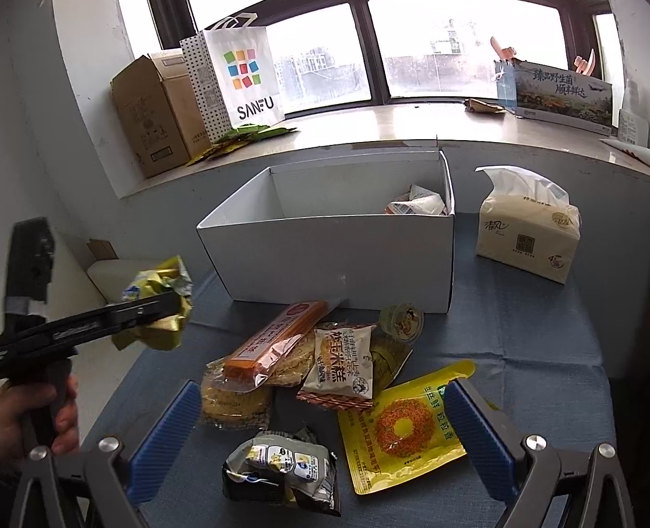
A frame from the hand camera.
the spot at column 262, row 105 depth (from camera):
0.893 meters
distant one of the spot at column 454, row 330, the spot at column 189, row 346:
The spot at column 189, row 346
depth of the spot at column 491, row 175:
0.335 meters
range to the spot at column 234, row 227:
0.314 meters
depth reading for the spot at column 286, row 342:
0.254 meters
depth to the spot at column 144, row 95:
0.650 meters
